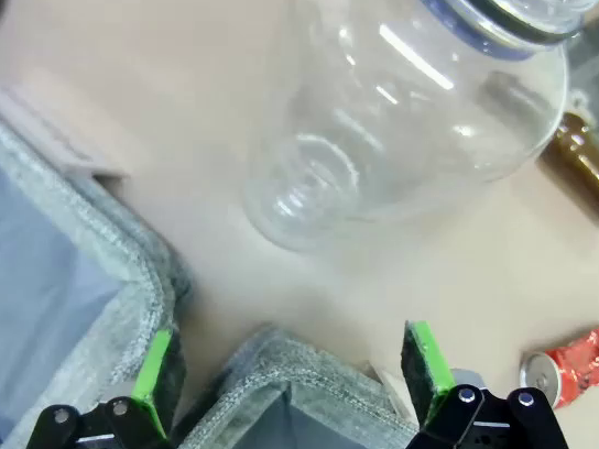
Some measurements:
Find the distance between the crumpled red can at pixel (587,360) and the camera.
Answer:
25.2cm
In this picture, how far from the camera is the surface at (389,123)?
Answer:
28.0cm
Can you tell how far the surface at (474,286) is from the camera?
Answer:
28.1cm
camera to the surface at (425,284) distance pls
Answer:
27.3cm
